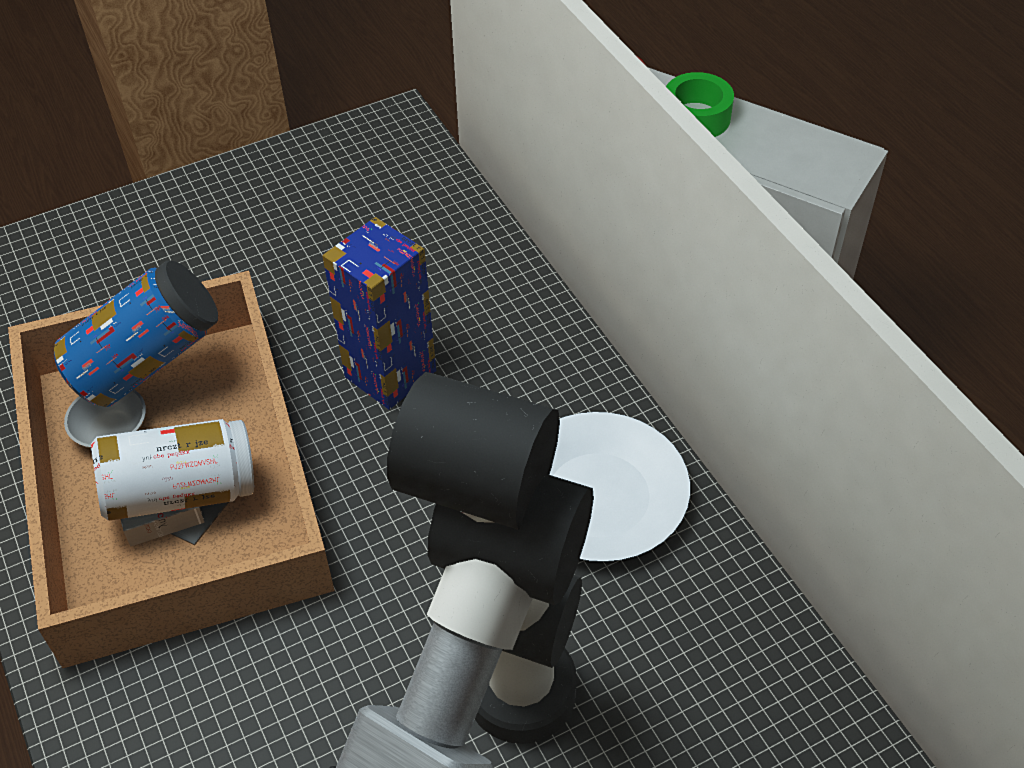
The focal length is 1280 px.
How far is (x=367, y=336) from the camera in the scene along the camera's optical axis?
130.6 cm

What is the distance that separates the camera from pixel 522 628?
3.293 feet

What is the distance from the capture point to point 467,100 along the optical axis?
1.757 meters

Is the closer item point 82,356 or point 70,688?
point 70,688

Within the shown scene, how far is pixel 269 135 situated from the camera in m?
2.655

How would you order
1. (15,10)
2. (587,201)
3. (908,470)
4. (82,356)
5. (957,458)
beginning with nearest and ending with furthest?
(957,458) → (908,470) → (82,356) → (587,201) → (15,10)

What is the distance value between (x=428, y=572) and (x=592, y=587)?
16.1cm

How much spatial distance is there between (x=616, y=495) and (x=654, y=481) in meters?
0.042

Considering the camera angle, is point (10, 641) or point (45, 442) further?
point (45, 442)

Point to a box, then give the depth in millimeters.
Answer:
[381, 310], 1267 millimeters

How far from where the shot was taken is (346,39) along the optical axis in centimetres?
333.3

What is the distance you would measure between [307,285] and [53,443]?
337 mm

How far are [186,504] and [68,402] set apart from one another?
24.5 cm

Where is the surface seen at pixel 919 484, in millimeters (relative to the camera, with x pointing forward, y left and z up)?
(1092, -348, -86)

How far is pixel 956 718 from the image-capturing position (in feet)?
3.886

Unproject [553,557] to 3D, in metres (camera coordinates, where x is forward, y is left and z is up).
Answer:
(0.757, -0.025, -0.103)

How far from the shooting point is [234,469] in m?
1.237

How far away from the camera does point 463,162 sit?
64.36 inches
